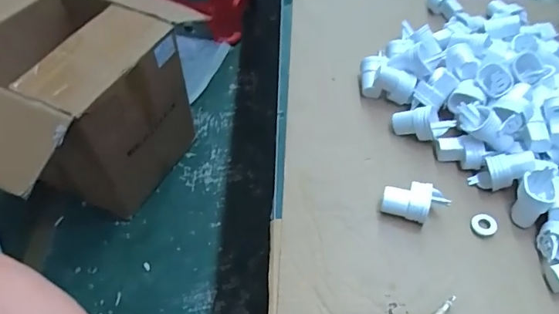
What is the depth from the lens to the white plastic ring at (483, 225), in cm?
41.5
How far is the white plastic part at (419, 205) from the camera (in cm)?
41.1
